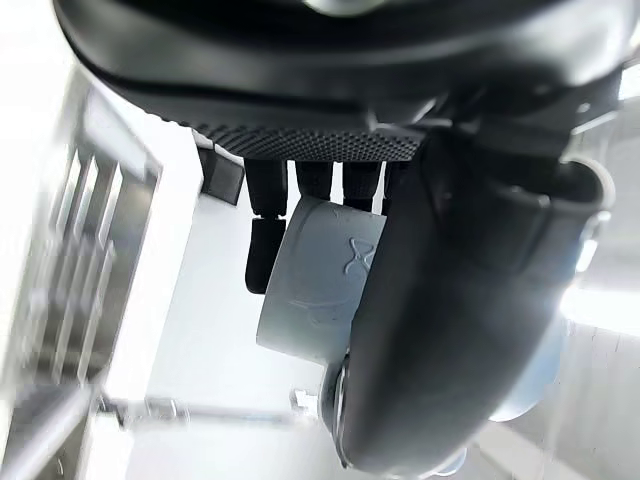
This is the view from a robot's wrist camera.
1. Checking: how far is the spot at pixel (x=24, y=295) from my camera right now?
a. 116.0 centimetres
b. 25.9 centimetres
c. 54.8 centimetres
b
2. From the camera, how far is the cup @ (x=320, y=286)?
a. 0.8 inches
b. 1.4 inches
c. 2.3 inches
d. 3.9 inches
d
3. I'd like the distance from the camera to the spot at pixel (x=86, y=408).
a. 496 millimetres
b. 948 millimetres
a
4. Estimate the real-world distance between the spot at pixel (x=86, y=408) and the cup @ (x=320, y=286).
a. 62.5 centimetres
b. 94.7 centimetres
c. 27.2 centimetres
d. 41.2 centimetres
a
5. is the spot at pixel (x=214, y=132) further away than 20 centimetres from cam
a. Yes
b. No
b
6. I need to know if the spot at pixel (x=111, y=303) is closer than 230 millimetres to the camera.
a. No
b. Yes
a
